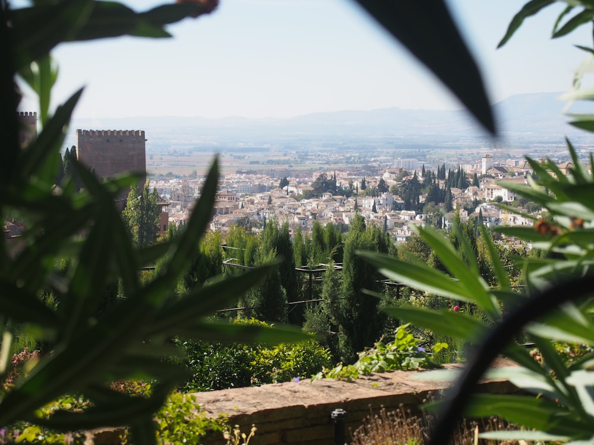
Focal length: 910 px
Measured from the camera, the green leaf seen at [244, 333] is 76 cm away.
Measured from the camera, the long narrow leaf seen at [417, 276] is 88 cm away.
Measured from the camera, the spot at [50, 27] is 72 cm away.
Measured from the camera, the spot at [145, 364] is 75 cm away.
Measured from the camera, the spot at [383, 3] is 68 cm away.
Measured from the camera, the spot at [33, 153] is 75 cm away.
